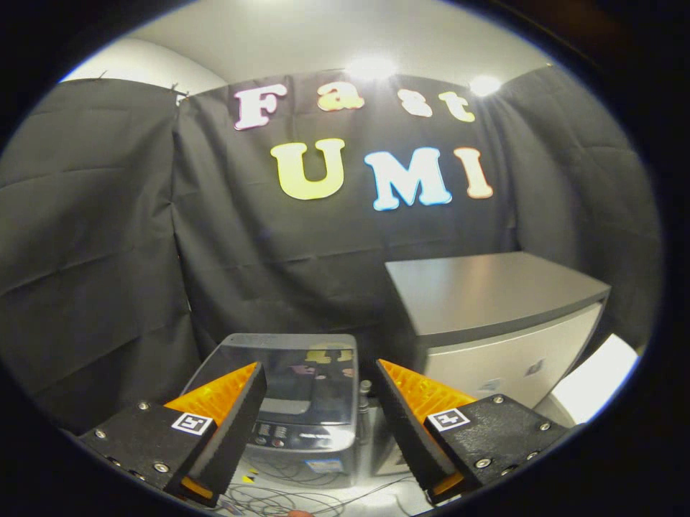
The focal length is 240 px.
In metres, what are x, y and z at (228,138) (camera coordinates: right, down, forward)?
(-0.500, -0.629, 0.826)

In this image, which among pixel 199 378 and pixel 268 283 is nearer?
pixel 199 378

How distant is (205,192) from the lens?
2.680 feet

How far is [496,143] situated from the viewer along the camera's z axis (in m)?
0.965

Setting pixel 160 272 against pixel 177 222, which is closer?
pixel 160 272

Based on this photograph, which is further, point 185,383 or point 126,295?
point 185,383

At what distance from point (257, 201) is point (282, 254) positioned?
11.11 inches

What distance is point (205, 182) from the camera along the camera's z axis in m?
0.810

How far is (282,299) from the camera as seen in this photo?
3.148ft

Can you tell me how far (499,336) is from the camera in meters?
0.238

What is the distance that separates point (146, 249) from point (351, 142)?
3.293ft

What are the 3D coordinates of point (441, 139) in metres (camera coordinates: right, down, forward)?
(0.496, -0.678, 0.961)

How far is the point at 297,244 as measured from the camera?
96.3 cm

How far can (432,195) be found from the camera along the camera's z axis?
976 mm

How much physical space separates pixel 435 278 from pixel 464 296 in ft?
0.286

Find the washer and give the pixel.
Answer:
(295, 402)

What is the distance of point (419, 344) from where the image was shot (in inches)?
9.50

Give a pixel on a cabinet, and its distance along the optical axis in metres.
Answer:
(496,324), 0.232 metres

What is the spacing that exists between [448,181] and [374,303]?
73.1 centimetres
